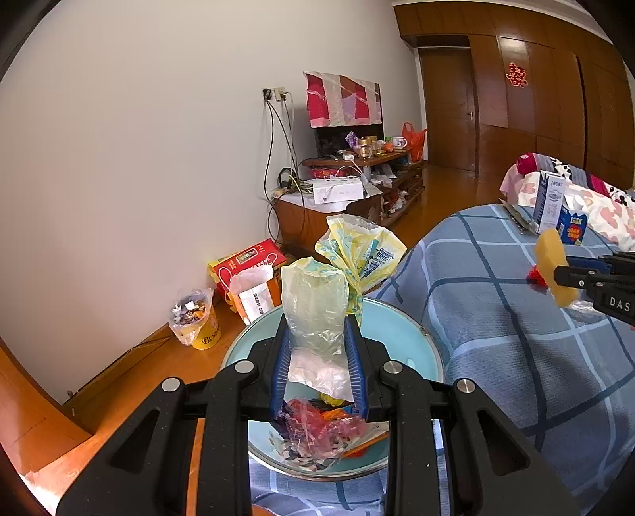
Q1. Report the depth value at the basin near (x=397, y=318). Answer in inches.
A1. 10.6

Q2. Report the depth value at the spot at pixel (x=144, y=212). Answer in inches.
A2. 34.4

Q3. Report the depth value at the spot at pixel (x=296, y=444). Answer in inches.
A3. 9.6

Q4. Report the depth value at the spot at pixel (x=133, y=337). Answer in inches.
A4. 35.8

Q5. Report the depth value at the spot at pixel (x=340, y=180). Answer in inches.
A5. 46.7

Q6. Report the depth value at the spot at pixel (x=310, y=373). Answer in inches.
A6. 4.7

